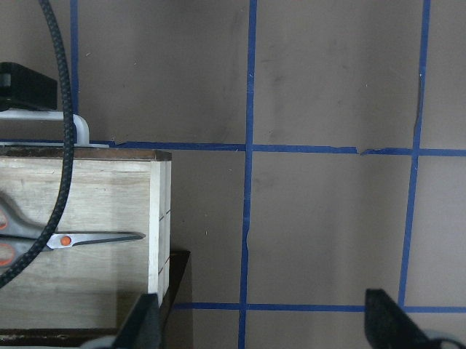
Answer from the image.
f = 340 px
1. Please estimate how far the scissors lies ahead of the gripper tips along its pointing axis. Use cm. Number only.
19.1
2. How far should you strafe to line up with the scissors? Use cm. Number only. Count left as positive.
24.2
